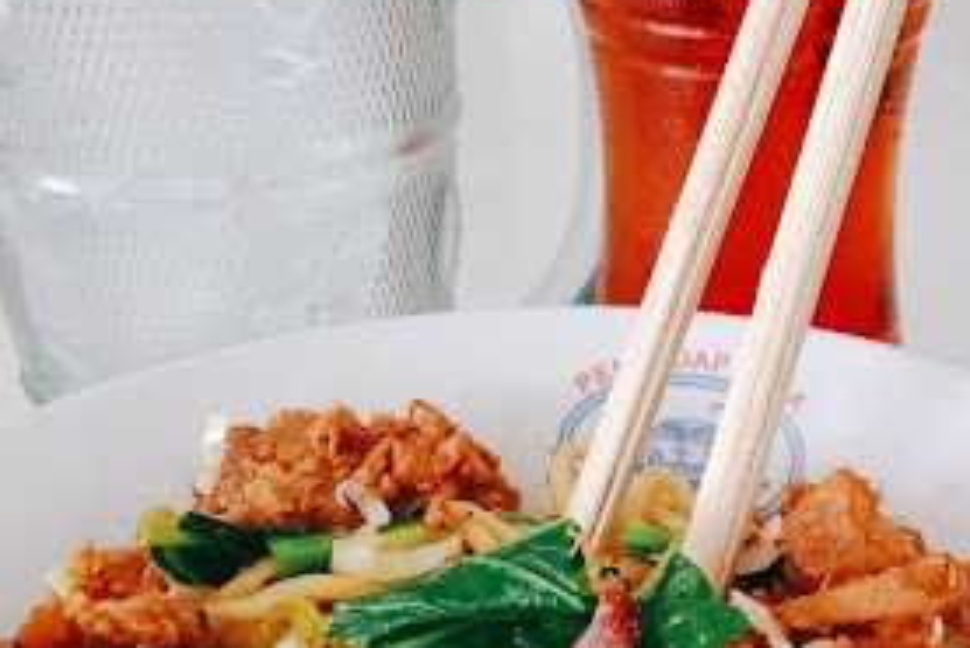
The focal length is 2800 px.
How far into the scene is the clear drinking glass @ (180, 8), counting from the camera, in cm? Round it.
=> Looks like 42 centimeters.
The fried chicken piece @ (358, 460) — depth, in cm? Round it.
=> The depth is 39 centimeters.
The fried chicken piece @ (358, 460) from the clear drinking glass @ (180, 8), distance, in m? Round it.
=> Looks like 0.08 meters.
